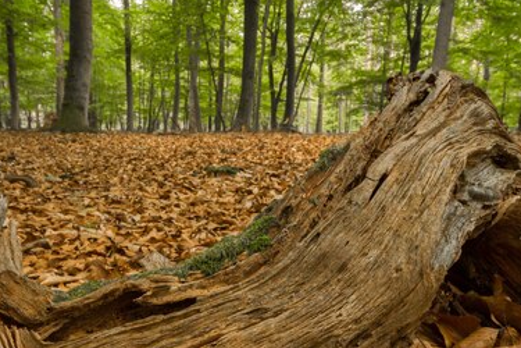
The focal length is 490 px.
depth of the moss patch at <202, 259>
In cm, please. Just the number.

46.7

